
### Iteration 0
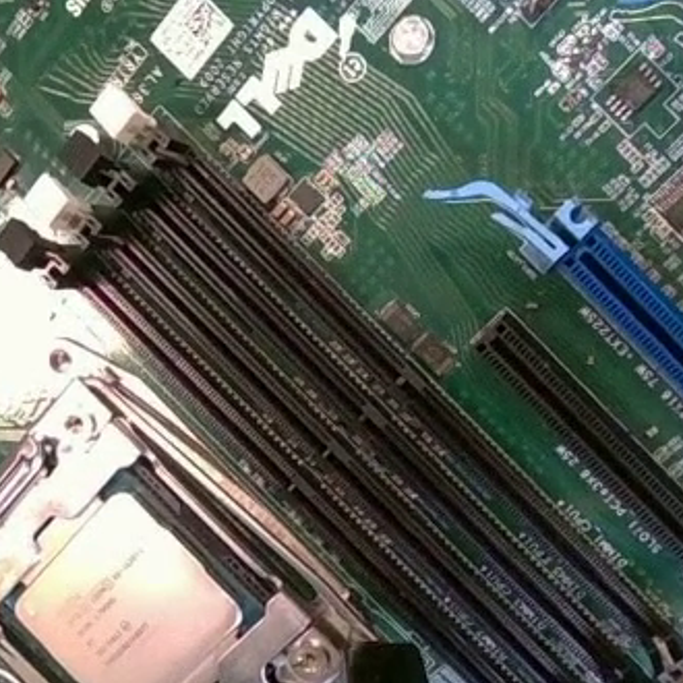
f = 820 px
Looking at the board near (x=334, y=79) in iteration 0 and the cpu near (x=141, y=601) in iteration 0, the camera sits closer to the board.

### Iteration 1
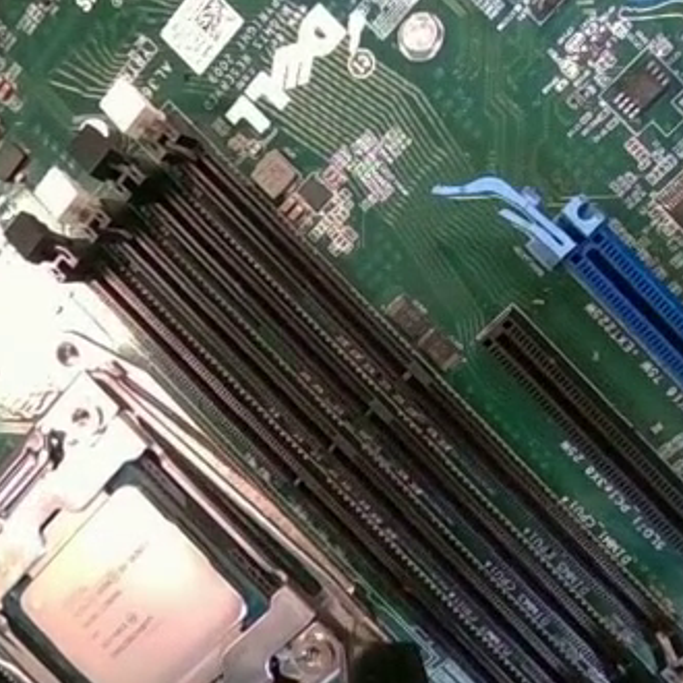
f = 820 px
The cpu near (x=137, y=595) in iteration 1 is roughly 1.5 in across.
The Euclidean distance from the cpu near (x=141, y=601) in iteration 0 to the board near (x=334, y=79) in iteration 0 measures 4.4 in.
